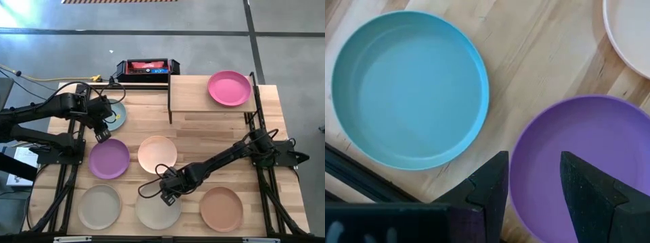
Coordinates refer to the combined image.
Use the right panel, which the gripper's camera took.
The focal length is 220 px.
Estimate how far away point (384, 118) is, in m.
0.273
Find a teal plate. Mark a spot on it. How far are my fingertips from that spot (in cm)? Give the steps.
Where the fingertips would meet: pixel (537, 161), depth ≈ 11.0 cm
Teal plate: pixel (410, 88), depth ≈ 27.1 cm
Ahead = object depth − fingertip depth = 27.1 − 11.0 = 16.1 cm
Right of the fingertips ≈ -14.3 cm
Down from the fingertips ≈ -6.3 cm
Straight-line distance = √(ahead² + right² + down²) = √(16.1² + (-14.3)² + (-6.3)²) = 22.4 cm
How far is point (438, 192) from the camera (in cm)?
28.5
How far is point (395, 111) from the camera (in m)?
0.273
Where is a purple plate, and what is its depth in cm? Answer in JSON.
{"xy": [596, 159], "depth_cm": 27.9}
